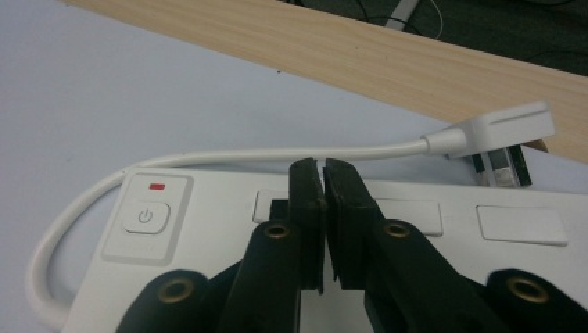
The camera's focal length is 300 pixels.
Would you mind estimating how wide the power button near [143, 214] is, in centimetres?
about 1.3 centimetres
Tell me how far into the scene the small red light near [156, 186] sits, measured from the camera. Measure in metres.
about 0.129 metres
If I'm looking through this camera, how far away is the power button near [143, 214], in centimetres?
about 12.3 centimetres
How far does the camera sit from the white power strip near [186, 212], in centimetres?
about 12.4 centimetres
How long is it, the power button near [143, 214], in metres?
about 0.020 metres
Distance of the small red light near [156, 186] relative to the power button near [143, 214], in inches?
about 0.5 inches
